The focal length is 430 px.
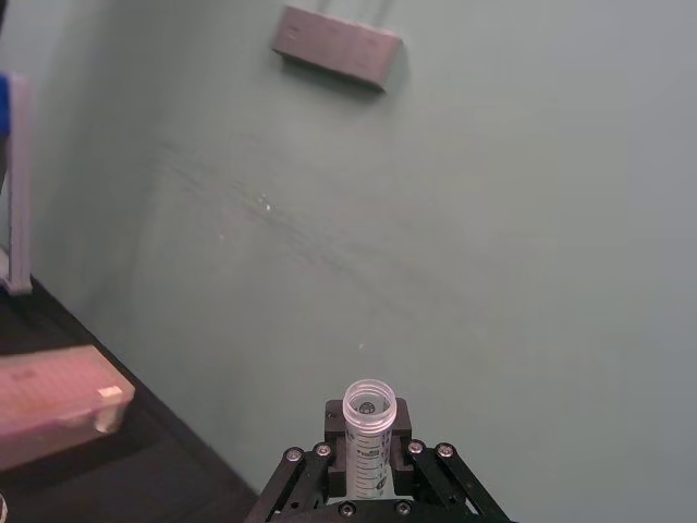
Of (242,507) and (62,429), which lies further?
(242,507)

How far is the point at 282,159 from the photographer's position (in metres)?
0.84

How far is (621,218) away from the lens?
585 mm

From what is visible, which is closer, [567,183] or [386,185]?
[567,183]

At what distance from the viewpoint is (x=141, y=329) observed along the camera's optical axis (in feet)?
3.37

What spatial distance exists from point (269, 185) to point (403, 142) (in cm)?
28.6

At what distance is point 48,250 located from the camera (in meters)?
1.20

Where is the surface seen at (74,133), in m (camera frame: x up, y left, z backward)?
(0.345, 0.728, -1.137)

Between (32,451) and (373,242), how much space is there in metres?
0.54

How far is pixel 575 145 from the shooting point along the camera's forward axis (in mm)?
613

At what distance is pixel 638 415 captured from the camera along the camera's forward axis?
0.58m

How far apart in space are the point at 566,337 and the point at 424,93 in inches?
17.57

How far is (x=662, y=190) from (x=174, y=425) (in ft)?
2.23

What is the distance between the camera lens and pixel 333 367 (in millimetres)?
796

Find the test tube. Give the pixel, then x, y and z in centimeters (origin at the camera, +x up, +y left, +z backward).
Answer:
(369, 420), at (-5.1, -0.7, -14.0)

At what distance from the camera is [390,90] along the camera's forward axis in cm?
74.3

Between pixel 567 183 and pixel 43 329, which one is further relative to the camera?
pixel 567 183

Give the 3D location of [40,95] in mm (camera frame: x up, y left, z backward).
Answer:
(474, 869, -1206)
